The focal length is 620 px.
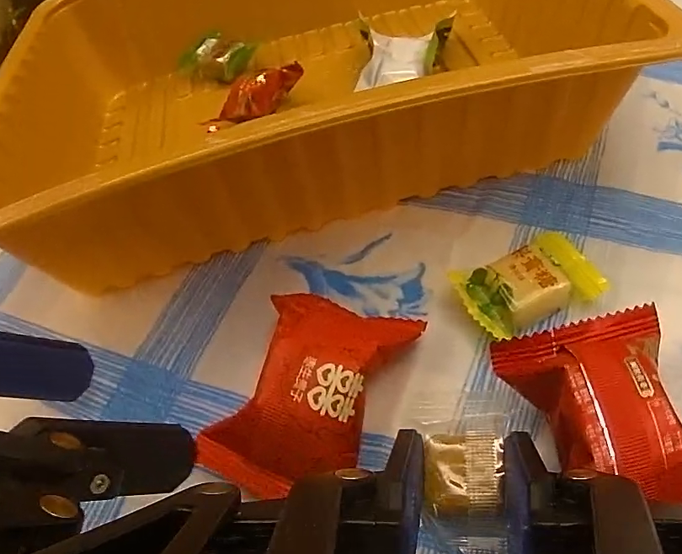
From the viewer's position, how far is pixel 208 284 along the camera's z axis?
0.230 meters

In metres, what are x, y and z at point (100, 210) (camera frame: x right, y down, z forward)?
(-0.076, -0.021, 0.188)

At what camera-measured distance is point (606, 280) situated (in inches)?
7.39

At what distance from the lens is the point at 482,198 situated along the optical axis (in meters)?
0.231

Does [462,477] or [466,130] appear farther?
[466,130]

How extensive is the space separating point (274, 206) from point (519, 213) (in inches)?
3.46

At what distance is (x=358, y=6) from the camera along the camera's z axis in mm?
334

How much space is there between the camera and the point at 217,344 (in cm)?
21.2

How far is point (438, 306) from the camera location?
8.03 inches

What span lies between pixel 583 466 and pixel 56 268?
0.183 meters

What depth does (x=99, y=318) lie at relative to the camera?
0.231 metres

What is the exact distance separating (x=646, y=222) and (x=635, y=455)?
11.1 centimetres

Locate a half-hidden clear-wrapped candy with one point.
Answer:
[465,470]

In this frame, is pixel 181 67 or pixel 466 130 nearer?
pixel 466 130

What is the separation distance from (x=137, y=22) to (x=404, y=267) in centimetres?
22.3

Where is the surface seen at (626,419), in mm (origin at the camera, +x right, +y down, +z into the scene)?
(66, 34, 134)

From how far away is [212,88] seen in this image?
12.62 inches

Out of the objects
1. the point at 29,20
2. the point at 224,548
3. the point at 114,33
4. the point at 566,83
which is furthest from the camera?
the point at 114,33
